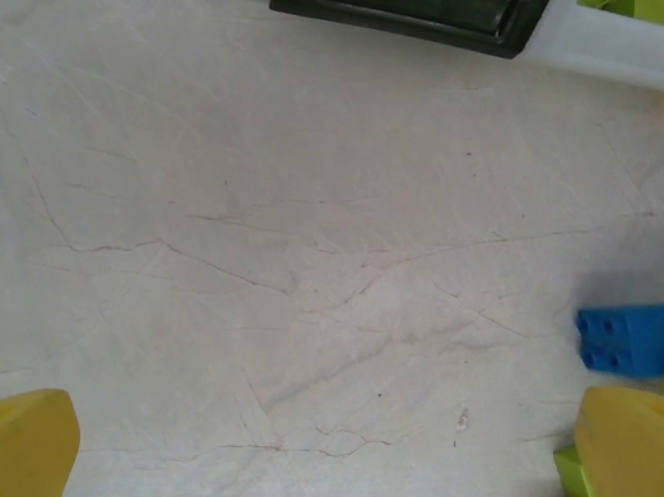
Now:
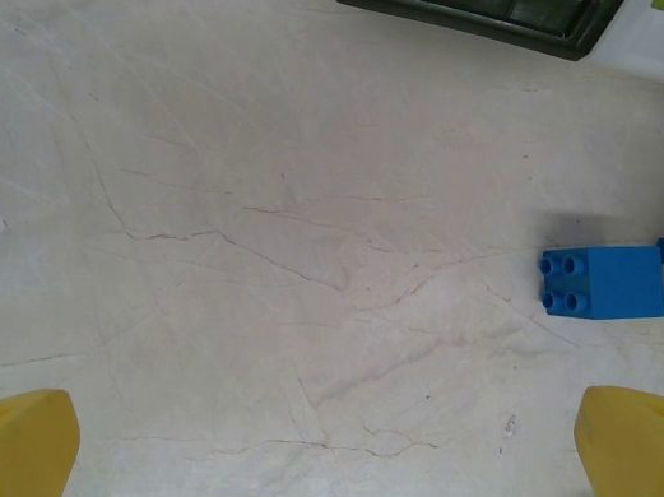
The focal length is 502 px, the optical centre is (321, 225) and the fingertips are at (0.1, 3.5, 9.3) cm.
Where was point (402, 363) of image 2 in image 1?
[352, 363]
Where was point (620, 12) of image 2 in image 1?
[547, 10]
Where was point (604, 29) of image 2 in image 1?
[534, 27]
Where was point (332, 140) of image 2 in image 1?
[274, 146]
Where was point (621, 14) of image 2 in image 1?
[549, 12]
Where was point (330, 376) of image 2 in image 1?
[281, 379]
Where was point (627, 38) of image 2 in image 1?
[558, 35]
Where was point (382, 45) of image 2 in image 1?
[322, 50]
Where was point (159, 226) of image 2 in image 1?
[103, 237]
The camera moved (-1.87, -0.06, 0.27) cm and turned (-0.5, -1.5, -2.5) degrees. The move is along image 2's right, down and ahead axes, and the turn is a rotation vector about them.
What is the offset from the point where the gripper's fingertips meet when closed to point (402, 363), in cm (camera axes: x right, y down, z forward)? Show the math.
Same point in image 1: (352, 363)
Lens distortion: small
Corrected for the turn = (352, 363) rotated by (0.5, 1.5, 2.5) degrees = (359, 360)
Disparity in x = 359 − 402 = -43 px
Pixels from centre = 359 − 321 = 38 px
Depth = (focal length × move right − pixels from centre × move ahead) ÷ disparity = (502 × (-1.87) − 38 × 0.27) ÷ (-43) = (-938.74 − 10.26) ÷ (-43) = -949 ÷ (-43) = 22.1 cm
Right of the camera = (x − centre x) × depth ÷ focal length = (402 − 321) × 22.1 ÷ 502 = 3.6 cm
Down from the camera = (y − centre y) × depth ÷ focal length = (363 − 225) × 22.1 ÷ 502 = 6.1 cm
From the fingertips = (right, down, depth) − fingertips = (3.6, 6.1, 22.1) − (0.1, 3.5, 9.3) = (3.5, 2.6, 12.8) cm
Between the fingers? no
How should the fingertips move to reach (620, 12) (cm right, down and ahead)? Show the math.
Same point in image 1: (547, 10)
Lens distortion: small
Corrected for the turn = (547, 10) rotated by (0.5, 1.5, 2.5) degrees = (573, 13)
Disparity in x = 573 − 620 = -47 px
Pixels from centre = 573 − 321 = 252 px
Depth = (focal length × move right − pixels from centre × move ahead) ÷ disparity = (502 × (-1.87) − 252 × 0.27) ÷ (-47) = (-938.74 − 68.04) ÷ (-47) = -1006.78 ÷ (-47) = 21.4 cm
Right of the camera ≈ 12.9 cm
Down from the camera ≈ -9.3 cm
From the fingertips = (right, down, depth) − fingertips = (12.9, -9.3, 21.4) − (0.1, 3.5, 9.3) = (12.8, -12.8, 12.1) cm
Between the fingers? no
